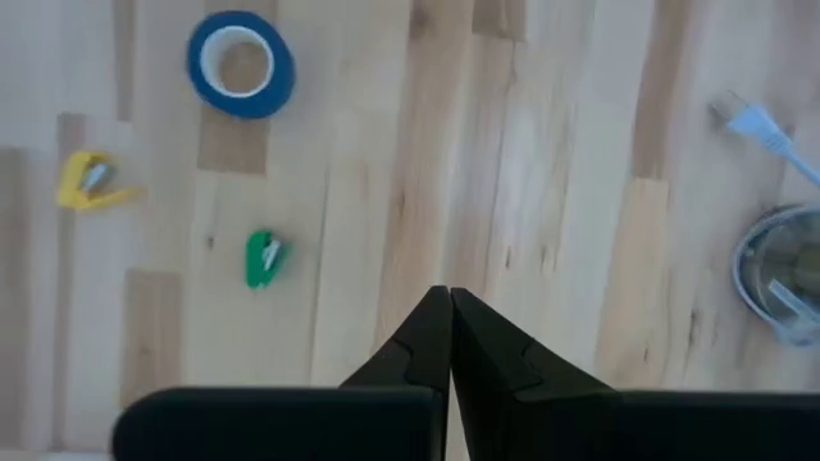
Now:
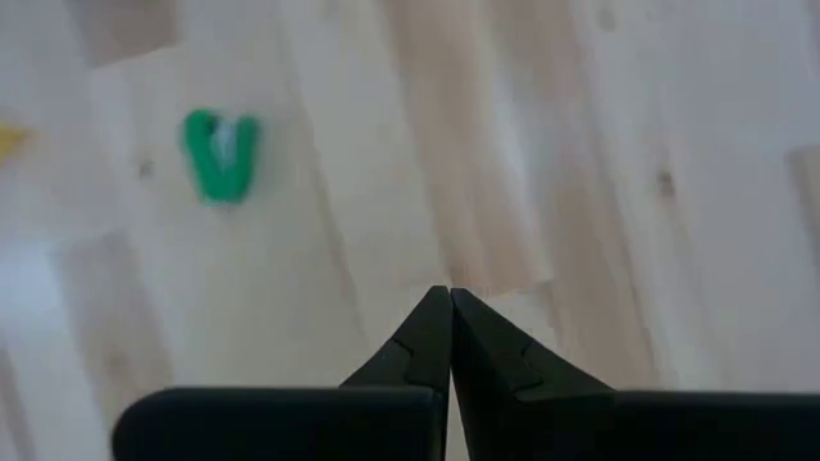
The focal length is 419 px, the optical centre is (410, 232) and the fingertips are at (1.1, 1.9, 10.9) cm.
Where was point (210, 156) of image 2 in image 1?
[258, 260]
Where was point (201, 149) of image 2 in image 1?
[255, 254]
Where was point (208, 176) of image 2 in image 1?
[252, 270]
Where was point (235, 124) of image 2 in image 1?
[280, 245]
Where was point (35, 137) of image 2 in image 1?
[147, 195]
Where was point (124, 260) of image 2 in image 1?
[175, 294]
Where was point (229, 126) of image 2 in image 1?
[277, 245]
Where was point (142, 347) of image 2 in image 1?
[167, 351]
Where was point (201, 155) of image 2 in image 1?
[253, 257]
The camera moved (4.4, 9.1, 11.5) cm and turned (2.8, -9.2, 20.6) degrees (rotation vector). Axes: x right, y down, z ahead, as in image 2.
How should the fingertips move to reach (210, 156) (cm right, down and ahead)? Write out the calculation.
In image 1: (258, 260)
Lens distortion: small
Corrected for the turn = (258, 260) rotated by (-2.8, 9.2, -20.6) degrees = (351, 317)
Parallax in y = 317 - 156 = 161 px
Pixels from centre = 317 - 232 = 85 px
Depth = (focal length * move down - pixels from centre * move ahead) / parallax = (419 * 9.1 - 85 * 11.5) / 161 = (3812.9 - 977.5) / 161 = 2835.4 / 161 = 17.6 cm
Right of the camera = (x - centre x) * depth / focal length = (210 - 410) * 17.6 / 419 = -8.4 cm
Down from the camera = (y - centre y) * depth / focal length = (156 - 232) * 17.6 / 419 = -3.2 cm
From the fingertips = (right, down, depth) - fingertips = (-8.4, -3.2, 17.6) - (1.1, 1.9, 10.9) = (-9.5, -5.1, 6.7) cm
Between the fingers? no
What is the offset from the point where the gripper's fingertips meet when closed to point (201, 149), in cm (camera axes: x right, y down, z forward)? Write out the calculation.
In image 1: (255, 254)
Lens distortion: small
Corrected for the turn = (255, 254) rotated by (-2.8, 9.2, -20.6) degrees = (346, 312)
Parallax in y = 312 - 149 = 163 px
Pixels from centre = 312 - 232 = 80 px
Depth = (focal length * move down - pixels from centre * move ahead) / parallax = (419 * 9.1 - 80 * 11.5) / 163 = (3812.9 - 920) / 163 = 2892.9 / 163 = 17.7 cm
Right of the camera = (x - centre x) * depth / focal length = (201 - 410) * 17.7 / 419 = -8.8 cm
Down from the camera = (y - centre y) * depth / focal length = (149 - 232) * 17.7 / 419 = -3.5 cm
From the fingertips = (right, down, depth) - fingertips = (-8.8, -3.5, 17.7) - (1.1, 1.9, 10.9) = (-9.9, -5.4, 6.8) cm
Between the fingers? no
